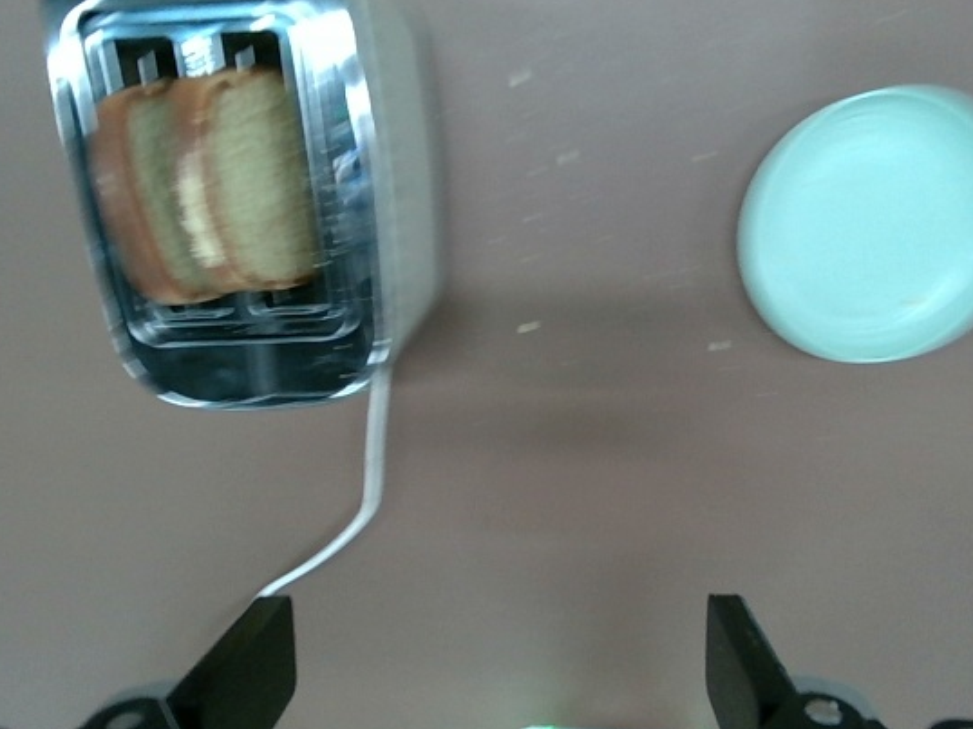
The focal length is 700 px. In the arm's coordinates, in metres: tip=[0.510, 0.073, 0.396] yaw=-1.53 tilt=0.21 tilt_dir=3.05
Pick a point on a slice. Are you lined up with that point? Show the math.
Slice: pixel (132, 154)
Going straight down, the gripper lands at: (545, 276)
Gap right in the image ≈ -0.176 m
Gap up in the image ≈ 0.102 m
Image right, in the arm's axes = (cos(yaw), sin(yaw)) = (cos(-1.53), sin(-1.53)) = (0.041, -0.999)
Image up, in the arm's axes = (-sin(yaw), cos(yaw)) = (0.999, 0.041)
Move = gap right * image right + gap up * image up = -0.176 * (0.041, -0.999) + 0.102 * (0.999, 0.041) = (0.095, 0.180) m
Target = tip + move = (0.510, 0.073) + (0.095, 0.180) = (0.605, 0.253) m
Distance to move = sqrt(0.095^2 + 0.180^2) = 0.204 m
Lined up (within 0.02 m)? 0.204 >= 0.02, so no
